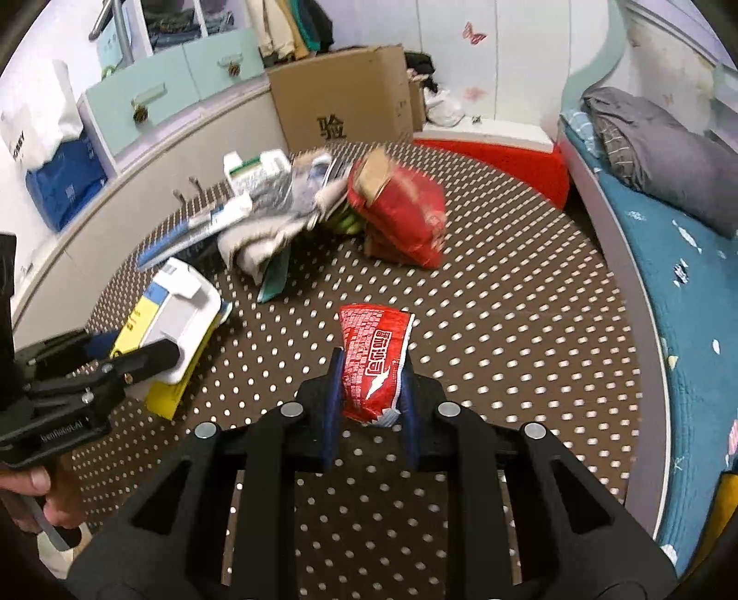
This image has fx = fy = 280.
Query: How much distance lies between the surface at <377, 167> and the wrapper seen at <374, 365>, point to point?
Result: About 125 mm.
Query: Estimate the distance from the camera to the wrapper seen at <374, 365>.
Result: About 102 mm.
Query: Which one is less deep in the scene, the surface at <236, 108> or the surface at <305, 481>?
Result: The surface at <305, 481>.
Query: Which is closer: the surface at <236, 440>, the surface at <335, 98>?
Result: The surface at <236, 440>.
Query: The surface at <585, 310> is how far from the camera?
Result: About 153 mm.
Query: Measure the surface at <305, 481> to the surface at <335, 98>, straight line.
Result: About 1025 mm.
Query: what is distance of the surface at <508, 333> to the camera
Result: About 156 mm.
